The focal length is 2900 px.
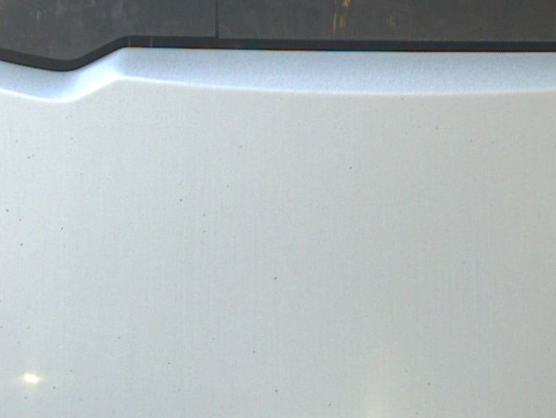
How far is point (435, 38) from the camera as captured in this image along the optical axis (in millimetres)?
6154

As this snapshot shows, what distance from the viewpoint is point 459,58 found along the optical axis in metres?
6.12

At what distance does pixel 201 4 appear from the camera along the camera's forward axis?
6.06m

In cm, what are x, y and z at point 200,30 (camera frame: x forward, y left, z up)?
(610, 16, 37)

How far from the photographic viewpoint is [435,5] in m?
6.08

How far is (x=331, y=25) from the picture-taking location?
606 centimetres

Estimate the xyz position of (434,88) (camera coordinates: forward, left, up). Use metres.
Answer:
(6.05, -0.33, 0.25)

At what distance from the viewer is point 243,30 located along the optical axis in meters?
6.08

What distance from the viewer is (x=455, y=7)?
6061 millimetres

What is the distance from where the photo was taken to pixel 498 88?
19.8 ft

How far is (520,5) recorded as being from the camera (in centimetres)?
607
